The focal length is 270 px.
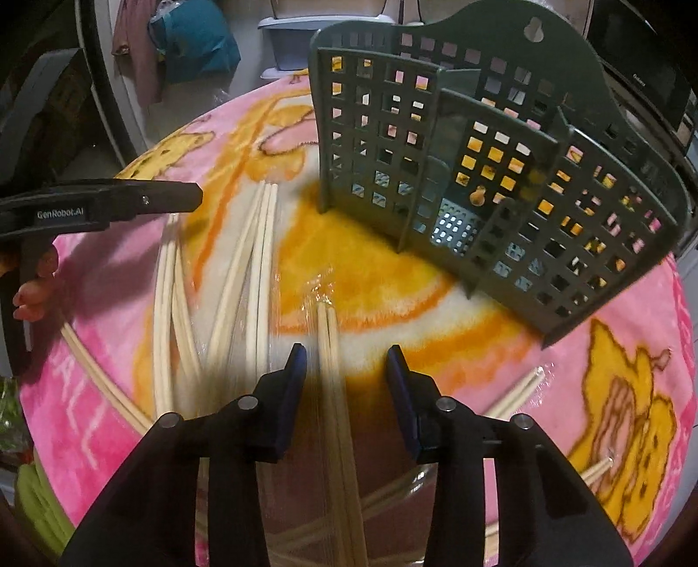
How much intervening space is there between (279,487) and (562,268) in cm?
16.3

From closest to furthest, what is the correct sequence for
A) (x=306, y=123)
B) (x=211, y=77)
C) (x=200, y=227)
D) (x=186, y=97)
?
(x=200, y=227) < (x=306, y=123) < (x=211, y=77) < (x=186, y=97)

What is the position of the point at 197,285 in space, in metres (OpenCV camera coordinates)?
(-0.089, -0.001, 0.143)

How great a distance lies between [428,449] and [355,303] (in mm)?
87

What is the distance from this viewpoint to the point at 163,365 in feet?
0.346

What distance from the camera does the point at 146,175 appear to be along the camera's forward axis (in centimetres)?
21.1

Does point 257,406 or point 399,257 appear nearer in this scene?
point 257,406

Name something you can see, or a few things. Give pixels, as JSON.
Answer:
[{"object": "green caddy", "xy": [502, 175]}]

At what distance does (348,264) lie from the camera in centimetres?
15.2

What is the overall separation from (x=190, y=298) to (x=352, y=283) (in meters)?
0.094

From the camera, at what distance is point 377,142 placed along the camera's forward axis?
0.381ft

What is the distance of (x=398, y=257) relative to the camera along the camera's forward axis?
0.155 meters

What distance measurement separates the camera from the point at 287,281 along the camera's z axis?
14.5 cm

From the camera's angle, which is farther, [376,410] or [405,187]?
[405,187]

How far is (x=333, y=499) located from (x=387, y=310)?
0.097 metres

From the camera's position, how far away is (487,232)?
0.115 m

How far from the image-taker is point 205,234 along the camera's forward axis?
16.3cm

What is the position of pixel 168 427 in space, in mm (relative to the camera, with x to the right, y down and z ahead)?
(-55, 43, 61)
